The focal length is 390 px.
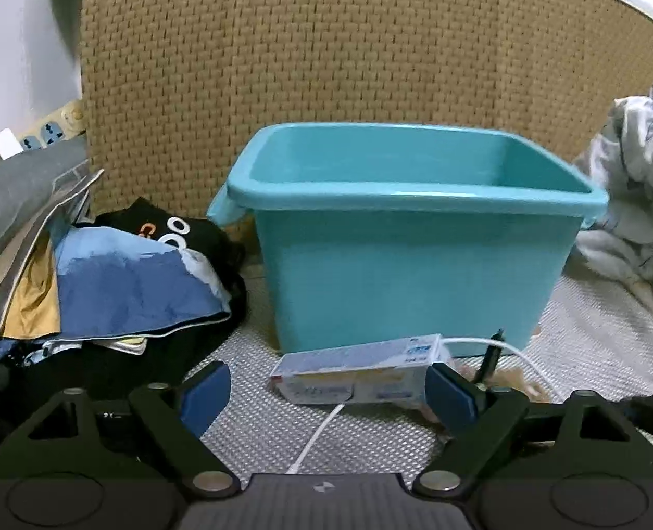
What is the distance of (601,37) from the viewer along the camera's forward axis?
39.3 cm

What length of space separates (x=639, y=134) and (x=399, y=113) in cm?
28.2

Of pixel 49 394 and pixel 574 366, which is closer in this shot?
pixel 49 394

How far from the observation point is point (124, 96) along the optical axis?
401mm

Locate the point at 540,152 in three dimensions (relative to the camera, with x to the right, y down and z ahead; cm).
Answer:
(19.0, -10.1, 30.0)

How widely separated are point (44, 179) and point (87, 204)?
0.330ft

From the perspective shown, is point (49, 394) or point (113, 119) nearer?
point (49, 394)

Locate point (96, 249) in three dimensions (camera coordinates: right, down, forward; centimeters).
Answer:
(-20.4, -1.4, 30.3)

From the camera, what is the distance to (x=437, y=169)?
1.203 ft

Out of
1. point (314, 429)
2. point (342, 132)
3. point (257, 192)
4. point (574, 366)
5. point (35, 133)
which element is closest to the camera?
point (257, 192)

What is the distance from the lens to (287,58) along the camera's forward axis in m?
0.403

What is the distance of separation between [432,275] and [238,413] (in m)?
0.165

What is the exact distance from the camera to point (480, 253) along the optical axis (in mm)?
239

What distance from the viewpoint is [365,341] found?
0.285m

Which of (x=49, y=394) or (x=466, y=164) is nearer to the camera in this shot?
(x=49, y=394)

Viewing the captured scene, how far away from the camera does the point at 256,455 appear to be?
0.741 ft

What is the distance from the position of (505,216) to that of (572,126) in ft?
1.188

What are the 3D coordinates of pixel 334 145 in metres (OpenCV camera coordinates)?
(0.007, -0.112, 0.356)

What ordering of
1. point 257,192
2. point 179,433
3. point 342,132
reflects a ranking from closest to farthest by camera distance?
1. point 179,433
2. point 257,192
3. point 342,132

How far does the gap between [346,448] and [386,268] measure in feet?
0.392

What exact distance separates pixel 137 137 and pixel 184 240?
0.168 m

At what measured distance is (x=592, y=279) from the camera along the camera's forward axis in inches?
14.77

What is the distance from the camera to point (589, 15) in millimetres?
379
